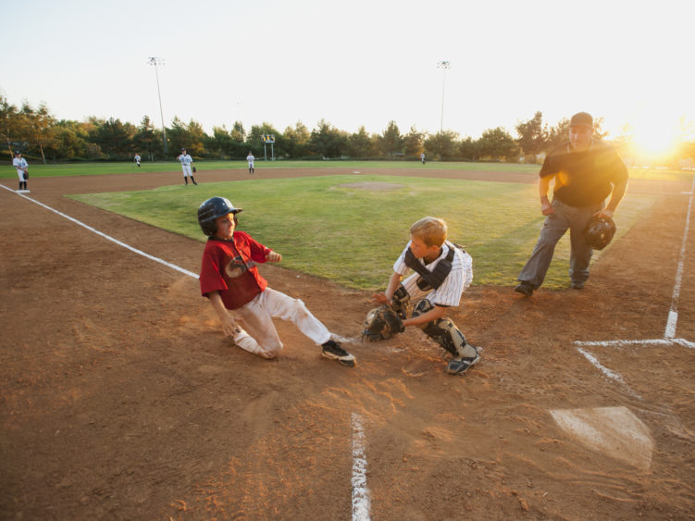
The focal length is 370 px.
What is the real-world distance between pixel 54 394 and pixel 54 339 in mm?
1214

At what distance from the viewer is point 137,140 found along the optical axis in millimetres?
67312

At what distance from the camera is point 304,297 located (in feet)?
17.3

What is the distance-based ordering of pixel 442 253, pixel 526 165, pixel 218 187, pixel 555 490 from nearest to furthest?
pixel 555 490 → pixel 442 253 → pixel 218 187 → pixel 526 165

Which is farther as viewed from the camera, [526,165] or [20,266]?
[526,165]

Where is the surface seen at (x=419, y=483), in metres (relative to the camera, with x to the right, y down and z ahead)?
(0.44, 1.37, 2.25)

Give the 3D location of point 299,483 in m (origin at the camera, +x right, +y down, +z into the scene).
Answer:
(-0.30, 1.37, 2.26)

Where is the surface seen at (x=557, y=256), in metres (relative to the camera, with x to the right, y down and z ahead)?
(4.17, -0.07, 7.29)

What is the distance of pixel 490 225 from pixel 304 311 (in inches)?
313

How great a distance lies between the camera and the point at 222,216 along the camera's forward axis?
3.34 meters

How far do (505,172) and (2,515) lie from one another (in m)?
40.1

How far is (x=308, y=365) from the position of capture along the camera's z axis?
3572 millimetres

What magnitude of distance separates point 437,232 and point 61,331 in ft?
14.2

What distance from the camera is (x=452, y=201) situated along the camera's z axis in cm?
1449

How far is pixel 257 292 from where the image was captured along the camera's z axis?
12.0 feet

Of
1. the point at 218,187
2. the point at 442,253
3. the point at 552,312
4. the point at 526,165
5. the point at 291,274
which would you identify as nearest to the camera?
the point at 442,253

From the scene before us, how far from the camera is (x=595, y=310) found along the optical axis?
4.80 m

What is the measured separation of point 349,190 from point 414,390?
15.4 meters

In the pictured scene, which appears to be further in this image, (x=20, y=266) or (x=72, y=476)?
(x=20, y=266)

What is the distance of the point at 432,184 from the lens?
21.1 metres

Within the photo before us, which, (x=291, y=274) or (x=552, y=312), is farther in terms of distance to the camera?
(x=291, y=274)

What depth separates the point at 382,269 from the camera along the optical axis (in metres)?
6.36

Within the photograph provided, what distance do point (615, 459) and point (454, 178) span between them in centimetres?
2702
